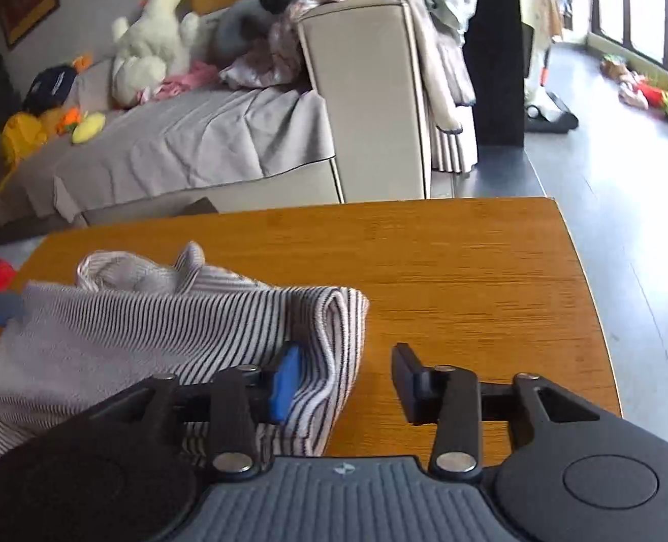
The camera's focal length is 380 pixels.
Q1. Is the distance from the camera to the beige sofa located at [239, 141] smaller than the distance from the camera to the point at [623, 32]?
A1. Yes.

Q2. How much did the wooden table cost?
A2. The photo can't tell me what the table cost.

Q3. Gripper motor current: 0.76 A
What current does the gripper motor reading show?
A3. 0.76 A

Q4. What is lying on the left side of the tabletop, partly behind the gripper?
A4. A striped piece of fabric

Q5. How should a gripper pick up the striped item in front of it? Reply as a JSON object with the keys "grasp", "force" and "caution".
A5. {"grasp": "pinch a raised fold or edge", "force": "gentle but firm", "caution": "lift slowly so it doesn't slip or snag"}

